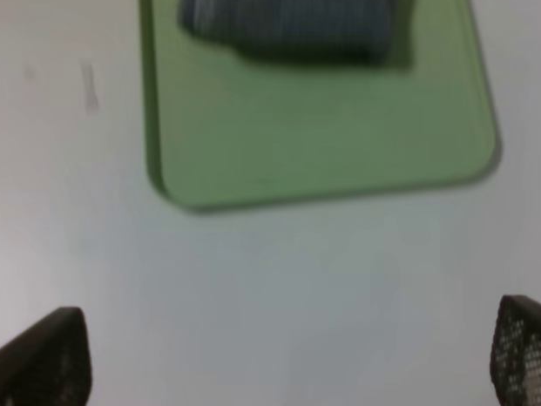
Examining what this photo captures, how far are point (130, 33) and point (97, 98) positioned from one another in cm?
6.0

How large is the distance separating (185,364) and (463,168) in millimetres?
247

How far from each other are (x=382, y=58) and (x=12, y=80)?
0.952ft

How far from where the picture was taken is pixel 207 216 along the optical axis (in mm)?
394

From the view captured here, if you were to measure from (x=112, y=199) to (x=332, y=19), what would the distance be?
20.8 cm

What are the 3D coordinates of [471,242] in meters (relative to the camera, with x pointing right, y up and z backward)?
(0.146, -0.029, -0.386)

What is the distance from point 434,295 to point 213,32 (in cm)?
24.9

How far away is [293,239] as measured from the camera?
1.276 feet

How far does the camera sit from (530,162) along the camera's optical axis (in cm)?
40.0

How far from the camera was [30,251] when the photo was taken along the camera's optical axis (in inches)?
15.33

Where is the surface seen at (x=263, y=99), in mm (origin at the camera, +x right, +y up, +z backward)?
(-5, 81, -415)

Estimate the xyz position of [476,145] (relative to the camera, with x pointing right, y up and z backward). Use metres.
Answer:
(0.156, 0.044, -0.404)

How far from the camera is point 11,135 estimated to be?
0.410m

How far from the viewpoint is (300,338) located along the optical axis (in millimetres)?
370

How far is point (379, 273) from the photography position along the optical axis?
0.382 m

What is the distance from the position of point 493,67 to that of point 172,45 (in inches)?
9.99

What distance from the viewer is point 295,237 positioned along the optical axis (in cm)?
38.9

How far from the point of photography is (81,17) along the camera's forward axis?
0.432m
